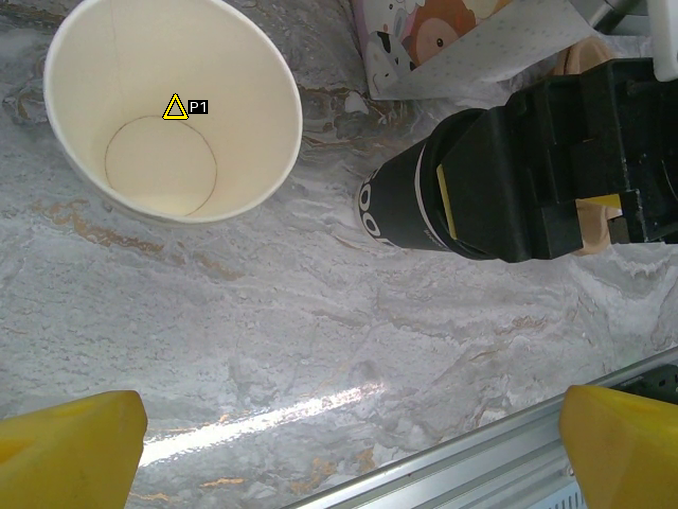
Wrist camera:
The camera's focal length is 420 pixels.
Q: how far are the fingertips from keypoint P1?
Roughly 20.6 centimetres.

